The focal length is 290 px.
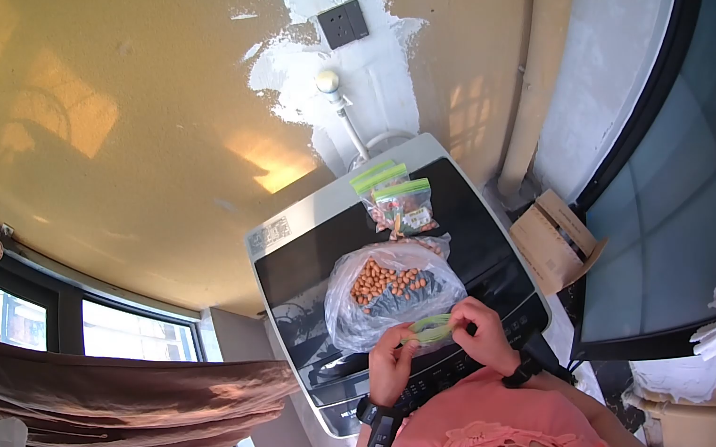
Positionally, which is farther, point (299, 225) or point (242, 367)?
point (299, 225)

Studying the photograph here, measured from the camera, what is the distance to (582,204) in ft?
3.829

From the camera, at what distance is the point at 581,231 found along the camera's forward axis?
36.46 inches

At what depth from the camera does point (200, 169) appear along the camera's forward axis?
0.605 metres

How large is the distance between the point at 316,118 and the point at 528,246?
0.902 m

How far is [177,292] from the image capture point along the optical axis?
96.3 cm

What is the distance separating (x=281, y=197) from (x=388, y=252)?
452 millimetres

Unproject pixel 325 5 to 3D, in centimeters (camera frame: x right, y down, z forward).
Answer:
(-5.7, -41.0, 42.7)

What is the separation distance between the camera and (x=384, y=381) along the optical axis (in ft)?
1.207

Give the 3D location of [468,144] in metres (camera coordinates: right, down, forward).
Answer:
(0.433, -0.308, 1.044)

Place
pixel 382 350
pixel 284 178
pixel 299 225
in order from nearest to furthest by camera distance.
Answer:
pixel 382 350
pixel 299 225
pixel 284 178

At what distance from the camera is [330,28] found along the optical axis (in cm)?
47.3

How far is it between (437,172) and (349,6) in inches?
39.56

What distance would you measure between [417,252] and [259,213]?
53.8 cm

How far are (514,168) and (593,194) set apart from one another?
1.575ft

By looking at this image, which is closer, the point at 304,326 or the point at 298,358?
the point at 298,358

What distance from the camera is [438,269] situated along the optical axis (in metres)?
0.491

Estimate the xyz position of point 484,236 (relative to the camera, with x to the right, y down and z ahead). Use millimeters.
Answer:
(657, 65, 1394)

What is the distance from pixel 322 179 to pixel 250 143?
269 millimetres

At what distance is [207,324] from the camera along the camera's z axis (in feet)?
3.819

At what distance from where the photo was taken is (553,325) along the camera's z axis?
1121mm

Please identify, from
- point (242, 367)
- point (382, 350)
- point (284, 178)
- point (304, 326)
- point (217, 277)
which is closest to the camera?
point (382, 350)

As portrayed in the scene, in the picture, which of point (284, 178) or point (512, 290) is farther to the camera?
point (512, 290)
